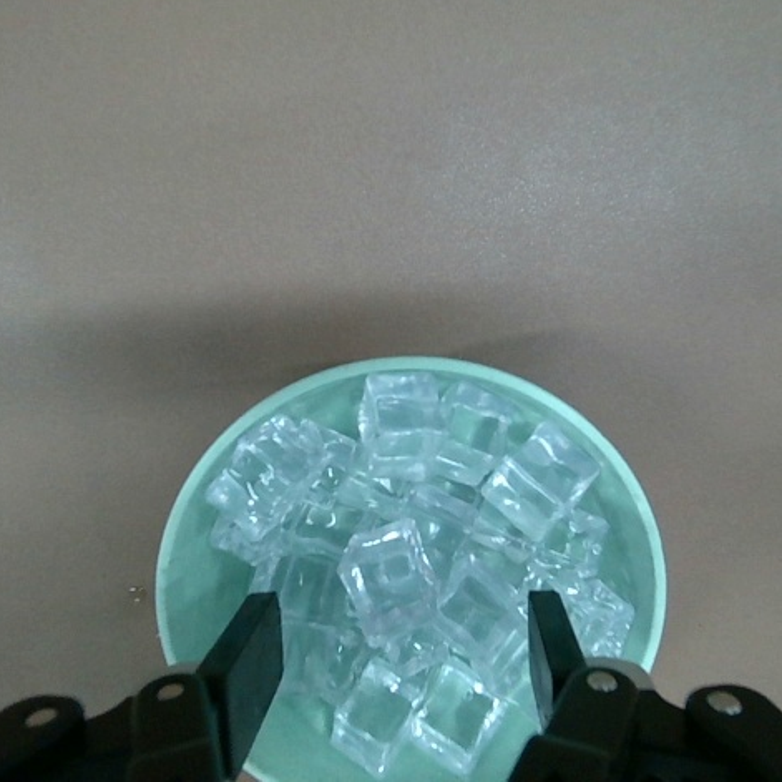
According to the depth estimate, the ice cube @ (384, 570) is 185 mm from the camera.
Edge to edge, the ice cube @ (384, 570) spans 24 mm.
